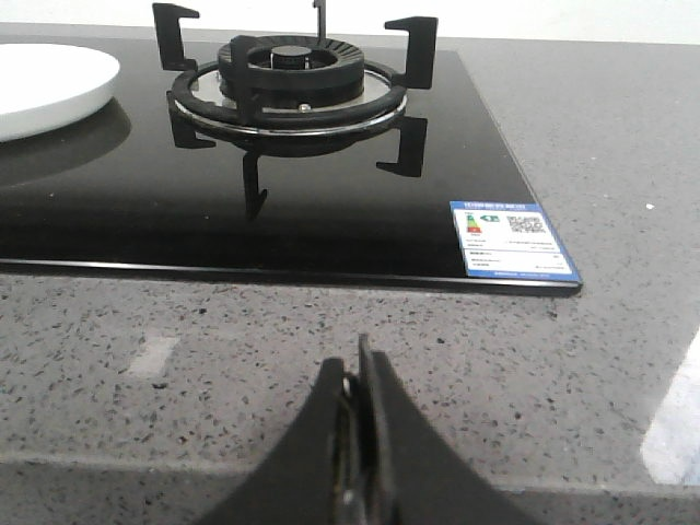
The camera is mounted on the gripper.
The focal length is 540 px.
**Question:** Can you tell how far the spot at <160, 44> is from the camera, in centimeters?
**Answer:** Approximately 42.4 centimeters.

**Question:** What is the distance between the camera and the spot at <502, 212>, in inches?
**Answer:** Its depth is about 10.7 inches.

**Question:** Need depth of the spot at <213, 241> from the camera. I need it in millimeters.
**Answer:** Around 245 millimeters.

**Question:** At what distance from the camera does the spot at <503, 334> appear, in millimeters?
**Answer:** Depth: 206 millimeters.

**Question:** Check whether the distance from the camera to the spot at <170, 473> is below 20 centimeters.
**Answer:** yes

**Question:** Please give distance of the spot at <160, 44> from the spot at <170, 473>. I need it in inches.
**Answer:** Around 14.3 inches, point to point.

